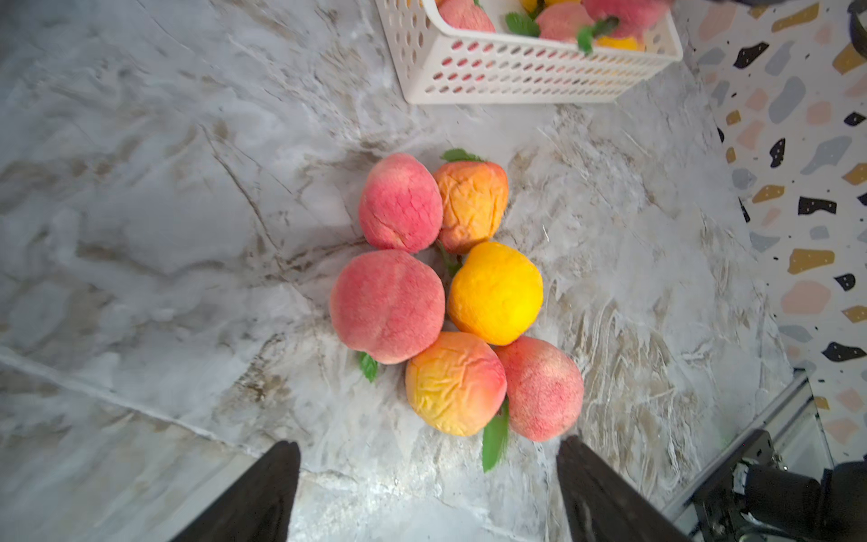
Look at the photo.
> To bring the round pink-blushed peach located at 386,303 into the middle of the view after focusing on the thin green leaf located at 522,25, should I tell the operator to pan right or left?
left
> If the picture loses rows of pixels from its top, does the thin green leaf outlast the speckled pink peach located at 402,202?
no
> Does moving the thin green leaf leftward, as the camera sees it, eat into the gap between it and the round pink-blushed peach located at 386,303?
yes
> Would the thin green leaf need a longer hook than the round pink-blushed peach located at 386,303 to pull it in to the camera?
yes
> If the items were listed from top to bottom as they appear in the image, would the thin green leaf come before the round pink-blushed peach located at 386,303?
yes
